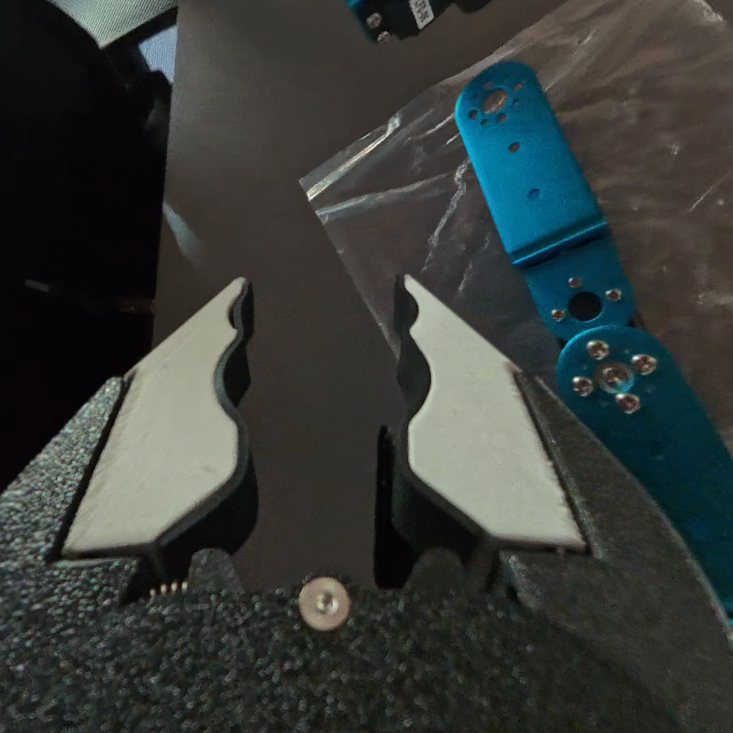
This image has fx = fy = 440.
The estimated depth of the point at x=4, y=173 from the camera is 0.23 m.
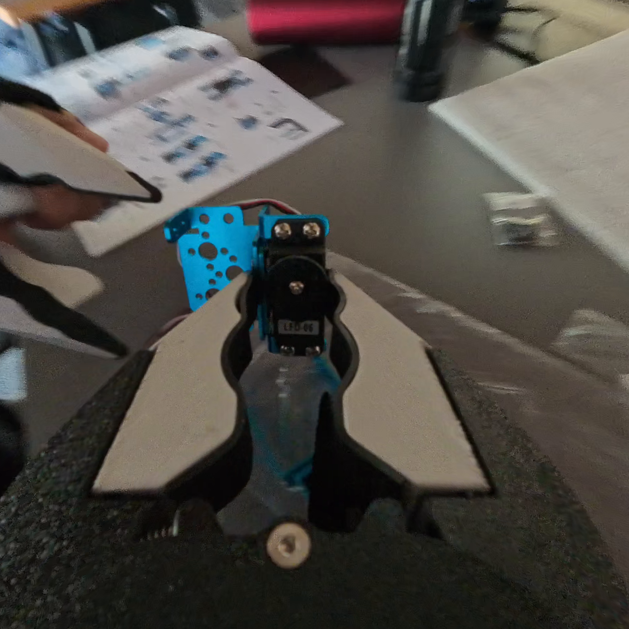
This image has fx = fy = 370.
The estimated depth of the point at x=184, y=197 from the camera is 0.35 m.
